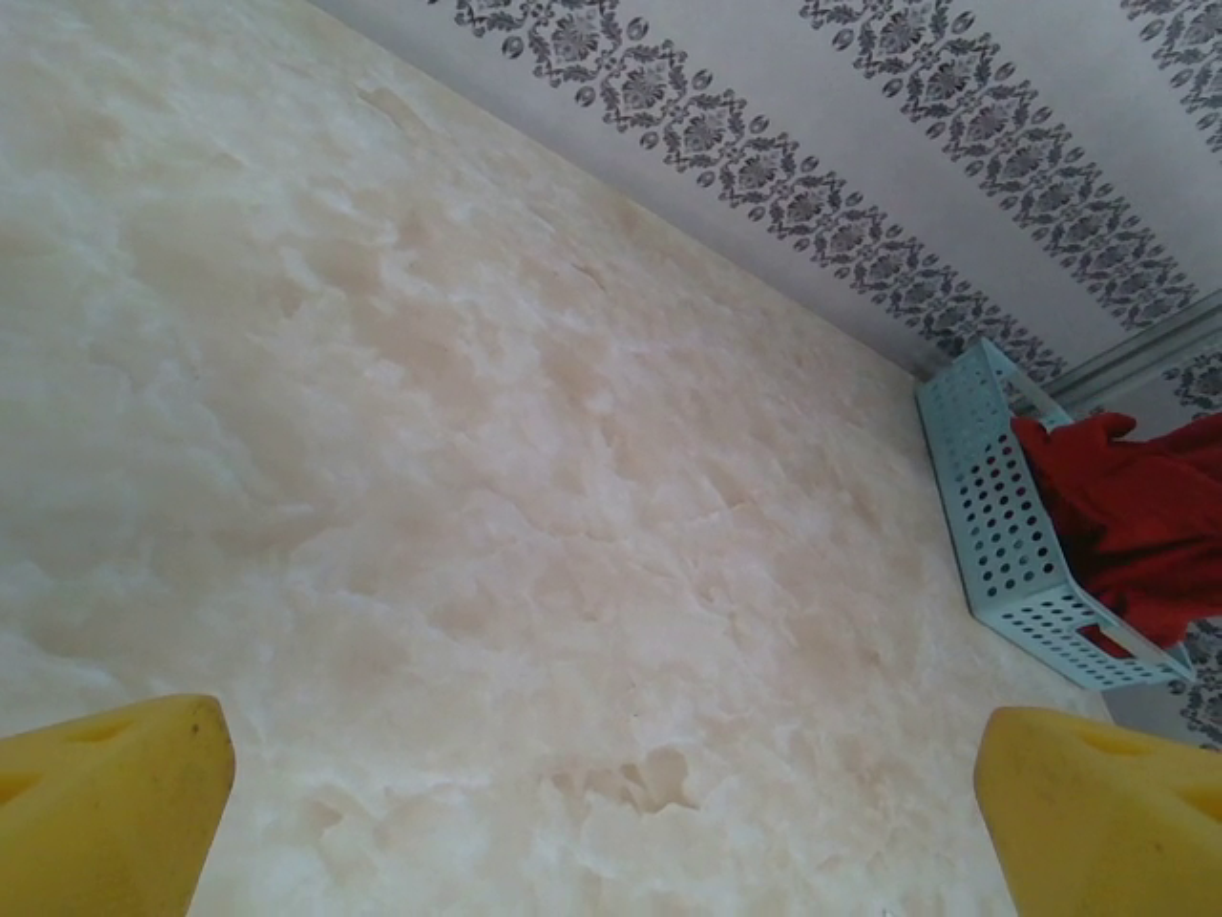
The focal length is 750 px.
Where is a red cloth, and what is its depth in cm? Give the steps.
Pixel: (1135, 507)
Edge pixels: (1116, 413), (1116, 612)
Apparent span = 612 - 413 = 199 px
True span ≈ 15.5 cm
Depth = focal length · true span / apparent span = 750 · 15.5 / 199 = 58.4 cm
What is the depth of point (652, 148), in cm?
55.8
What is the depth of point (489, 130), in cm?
49.8
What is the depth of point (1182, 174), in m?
0.63
